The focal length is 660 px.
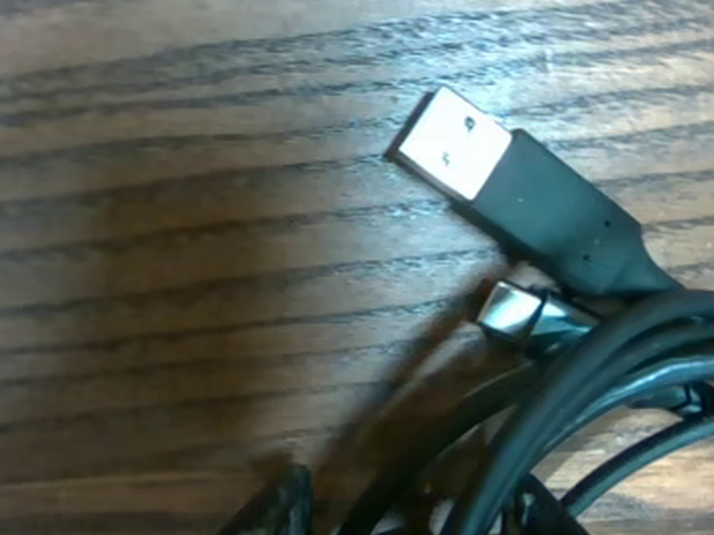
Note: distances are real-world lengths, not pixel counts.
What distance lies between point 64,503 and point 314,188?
5.7 centimetres

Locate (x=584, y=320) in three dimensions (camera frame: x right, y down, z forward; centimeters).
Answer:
(3.5, 0.8, 9.8)

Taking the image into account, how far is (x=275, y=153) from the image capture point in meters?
0.095

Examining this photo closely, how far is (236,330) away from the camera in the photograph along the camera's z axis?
0.319 ft

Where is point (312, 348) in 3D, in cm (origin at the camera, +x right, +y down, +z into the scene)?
(-0.6, 1.2, 9.9)

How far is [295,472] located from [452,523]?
2.3 cm

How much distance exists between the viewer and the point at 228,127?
94mm

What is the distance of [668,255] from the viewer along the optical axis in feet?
0.339

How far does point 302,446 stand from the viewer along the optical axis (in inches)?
3.94

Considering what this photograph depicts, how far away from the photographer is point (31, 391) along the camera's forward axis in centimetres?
9.5

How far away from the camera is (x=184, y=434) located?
0.321ft

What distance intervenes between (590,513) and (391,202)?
61 millimetres

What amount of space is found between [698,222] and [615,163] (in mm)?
18

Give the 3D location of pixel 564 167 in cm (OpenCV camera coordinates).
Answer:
(3.1, -1.5, 9.7)

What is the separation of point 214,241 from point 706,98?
8.0 cm

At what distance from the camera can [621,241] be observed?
0.319ft

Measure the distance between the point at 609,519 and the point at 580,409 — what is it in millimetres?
32

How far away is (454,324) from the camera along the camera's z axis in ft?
0.330
